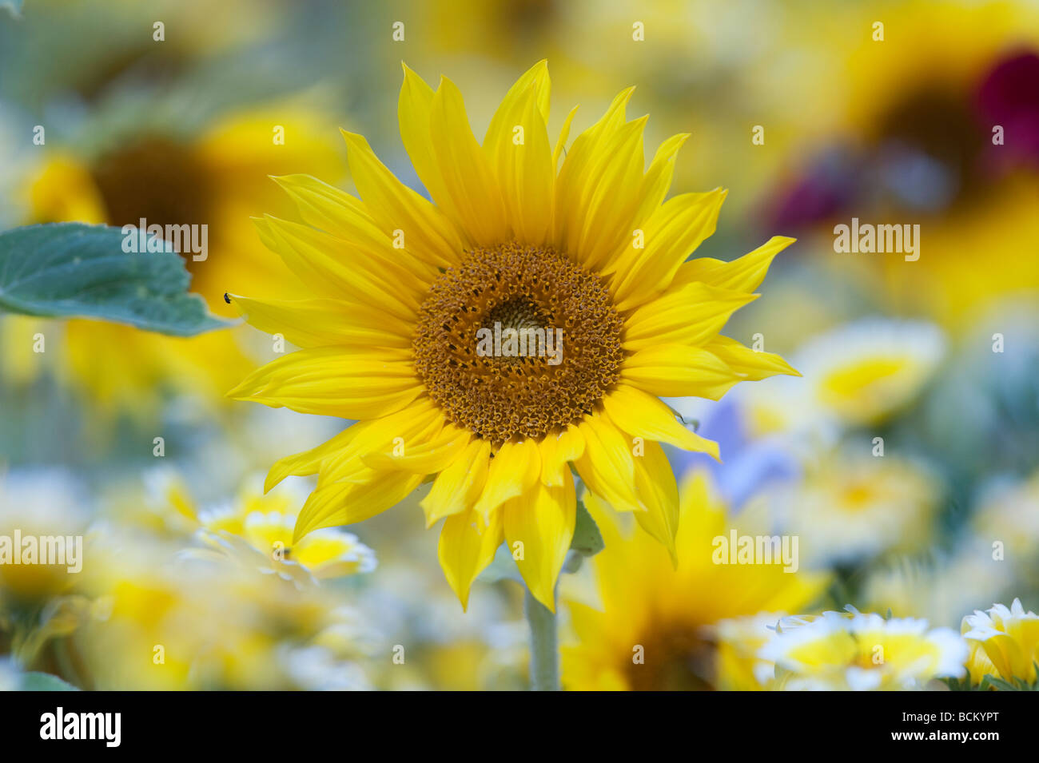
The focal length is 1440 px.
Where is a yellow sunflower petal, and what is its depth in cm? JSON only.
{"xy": [332, 384], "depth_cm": 37.5}
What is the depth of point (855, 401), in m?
0.471
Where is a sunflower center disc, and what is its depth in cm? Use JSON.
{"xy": [518, 343], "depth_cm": 37.8}
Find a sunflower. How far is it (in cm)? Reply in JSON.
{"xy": [510, 290], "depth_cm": 38.2}
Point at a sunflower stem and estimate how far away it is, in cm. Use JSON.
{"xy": [543, 645], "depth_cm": 39.0}
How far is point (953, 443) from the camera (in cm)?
47.1
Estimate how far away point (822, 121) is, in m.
0.467
